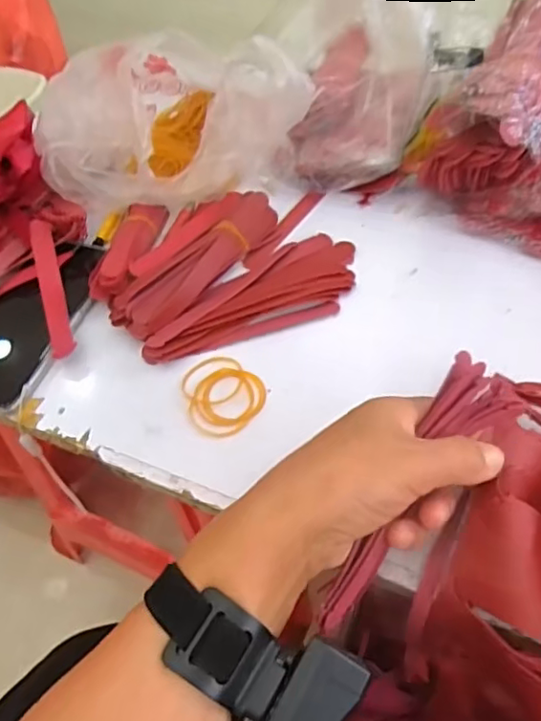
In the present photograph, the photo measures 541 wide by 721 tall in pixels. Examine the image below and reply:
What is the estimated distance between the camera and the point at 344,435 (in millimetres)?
303

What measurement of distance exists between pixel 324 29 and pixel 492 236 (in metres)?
0.247

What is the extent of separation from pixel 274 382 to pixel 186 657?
20.9cm

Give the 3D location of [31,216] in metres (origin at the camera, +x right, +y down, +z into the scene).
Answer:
(-0.200, -0.120, 0.506)

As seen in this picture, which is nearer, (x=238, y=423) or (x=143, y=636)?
(x=143, y=636)

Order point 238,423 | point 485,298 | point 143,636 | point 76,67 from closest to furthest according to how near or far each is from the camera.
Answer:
1. point 143,636
2. point 238,423
3. point 485,298
4. point 76,67

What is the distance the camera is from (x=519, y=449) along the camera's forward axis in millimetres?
334

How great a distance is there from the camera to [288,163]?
1.752ft

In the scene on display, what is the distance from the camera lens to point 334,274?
0.481 meters

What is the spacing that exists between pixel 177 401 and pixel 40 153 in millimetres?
263

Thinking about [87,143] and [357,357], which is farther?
[87,143]

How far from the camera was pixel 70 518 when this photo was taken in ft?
2.387

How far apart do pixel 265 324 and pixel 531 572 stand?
245 mm

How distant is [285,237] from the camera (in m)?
0.509

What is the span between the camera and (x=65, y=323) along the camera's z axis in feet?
1.513

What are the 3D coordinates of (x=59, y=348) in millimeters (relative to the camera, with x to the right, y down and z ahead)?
(-156, -9, 447)

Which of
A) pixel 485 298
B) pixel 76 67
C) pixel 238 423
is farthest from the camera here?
pixel 76 67

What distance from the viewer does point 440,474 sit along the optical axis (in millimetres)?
296

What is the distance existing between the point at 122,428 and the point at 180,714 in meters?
0.210

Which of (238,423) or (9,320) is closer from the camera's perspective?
(238,423)

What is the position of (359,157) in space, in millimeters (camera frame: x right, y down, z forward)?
(74, -169, 501)

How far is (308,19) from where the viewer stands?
21.57 inches

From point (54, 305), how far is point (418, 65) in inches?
13.36
